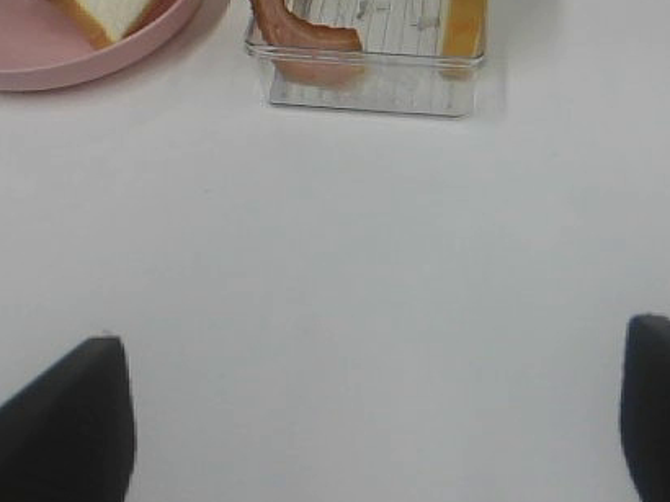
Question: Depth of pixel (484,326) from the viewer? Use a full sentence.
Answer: The distance between the camera and pixel (484,326) comes out to 385 millimeters.

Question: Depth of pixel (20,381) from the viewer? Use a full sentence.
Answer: The distance between the camera and pixel (20,381) comes out to 384 millimeters.

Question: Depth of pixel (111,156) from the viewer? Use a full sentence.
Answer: The distance between the camera and pixel (111,156) comes out to 457 millimeters.

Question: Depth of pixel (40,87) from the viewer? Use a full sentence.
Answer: The distance between the camera and pixel (40,87) comes out to 473 millimeters.

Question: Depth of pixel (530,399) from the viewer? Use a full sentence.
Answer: The distance between the camera and pixel (530,399) comes out to 364 millimeters.

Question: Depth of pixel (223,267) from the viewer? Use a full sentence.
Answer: The distance between the camera and pixel (223,267) comes out to 412 millimeters.

